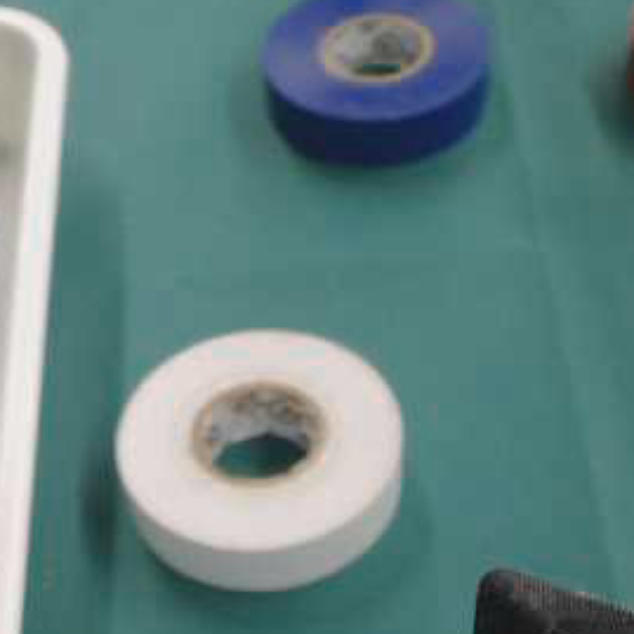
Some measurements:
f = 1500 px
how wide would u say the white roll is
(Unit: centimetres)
7.4
